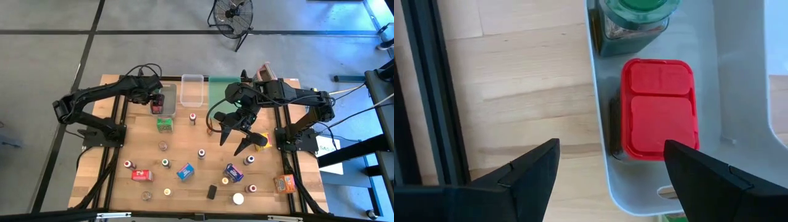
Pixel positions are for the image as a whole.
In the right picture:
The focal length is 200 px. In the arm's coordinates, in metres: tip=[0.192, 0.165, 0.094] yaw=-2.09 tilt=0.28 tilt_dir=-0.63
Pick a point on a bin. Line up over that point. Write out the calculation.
Bin: pixel (739, 80)
Where the gripper would land: (599, 123)
Gap right in the picture ≈ 0.128 m
Gap up in the picture ≈ 0.044 m
Picture right, in the arm's axes = (cos(yaw), sin(yaw)) = (cos(-2.09), sin(-2.09)) = (-0.496, -0.868)
Picture up, in the arm's axes = (-sin(yaw), cos(yaw)) = (0.868, -0.496)
Move = gap right * picture right + gap up * picture up = 0.128 * (-0.496, -0.868) + 0.044 * (0.868, -0.496) = (-0.025, -0.133) m
New position = tip + move = (0.192, 0.165) + (-0.025, -0.133) = (0.167, 0.032) m
Length of the move = sqrt((-0.025)^2 + (-0.133)^2) = 0.135 m
Lined up already (within 0.02 m)? 0.135 >= 0.02, so no
